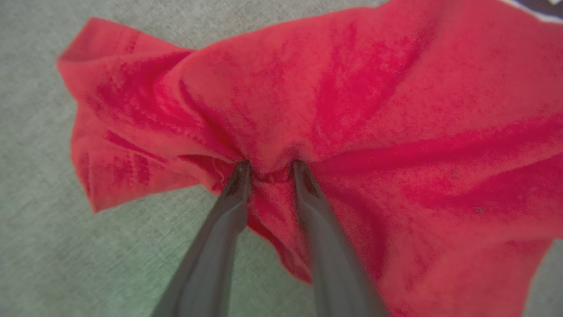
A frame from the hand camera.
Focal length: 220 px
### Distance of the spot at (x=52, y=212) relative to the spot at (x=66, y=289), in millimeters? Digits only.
32

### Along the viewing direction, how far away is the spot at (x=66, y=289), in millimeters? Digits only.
83

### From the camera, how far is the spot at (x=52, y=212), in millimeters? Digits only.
87

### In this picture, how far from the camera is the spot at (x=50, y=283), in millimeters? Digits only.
82

